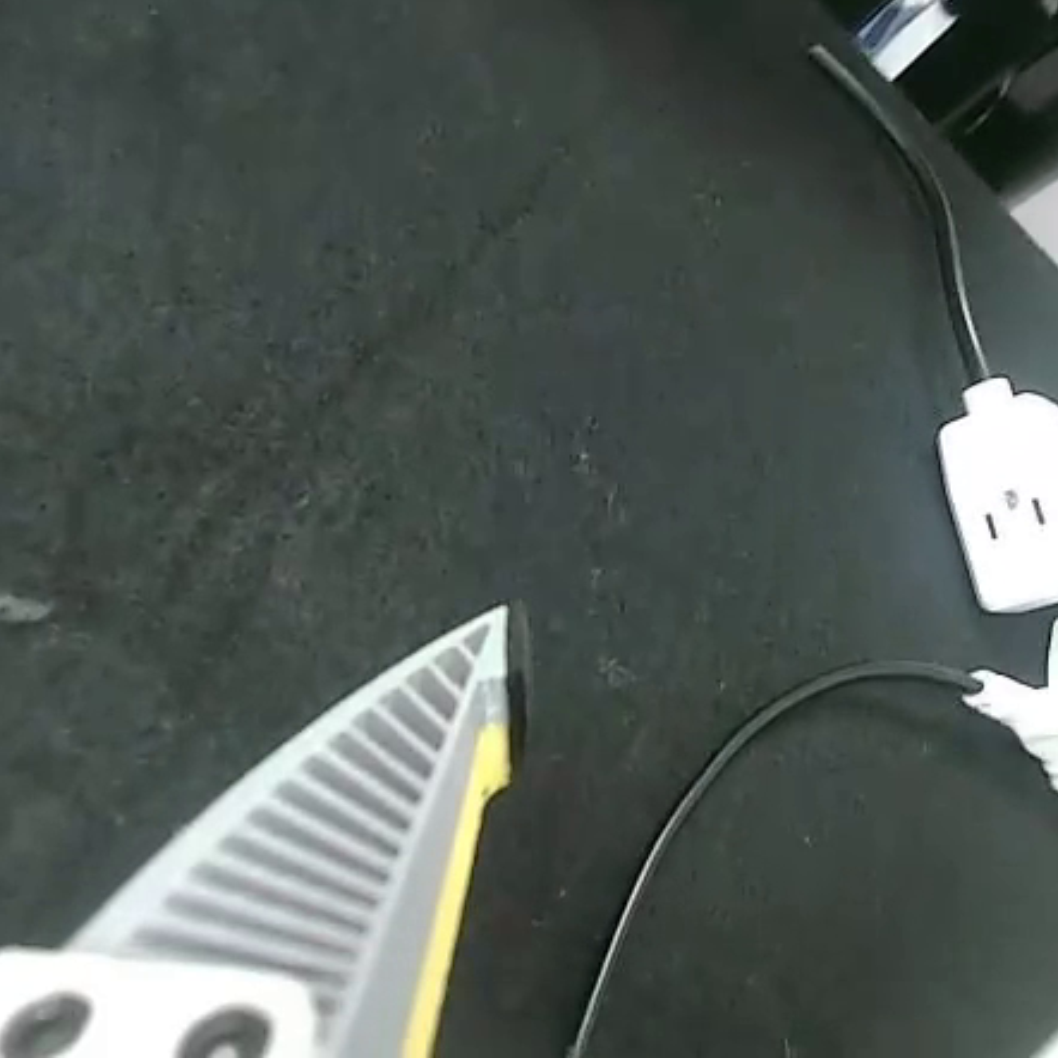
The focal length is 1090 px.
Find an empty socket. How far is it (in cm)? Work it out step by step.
Position in the image: (1018, 508)
Endpoints: (987, 378), (1055, 605)
Span in pixels = sqrt((1055 - 987)^2 + (605 - 378)^2) = 237 px
Physical span: about 5.9 cm
Depth = focal length * physical span / span in pixels = 1090 * 5.9 / 237 = 27.1 cm
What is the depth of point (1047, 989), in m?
0.24
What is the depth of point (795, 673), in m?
0.23
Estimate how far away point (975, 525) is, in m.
0.27
